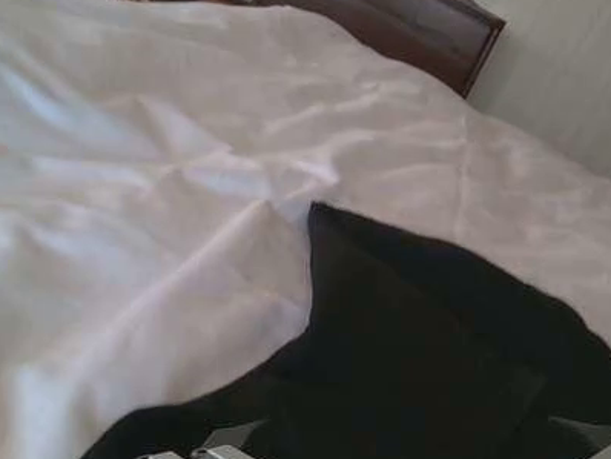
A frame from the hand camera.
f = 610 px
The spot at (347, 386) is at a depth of 29.7 centimetres.
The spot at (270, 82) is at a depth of 75.0 centimetres.
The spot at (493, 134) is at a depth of 120.0 centimetres.
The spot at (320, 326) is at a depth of 32.6 centimetres.
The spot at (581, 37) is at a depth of 320.0 centimetres.
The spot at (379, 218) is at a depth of 49.4 centimetres.
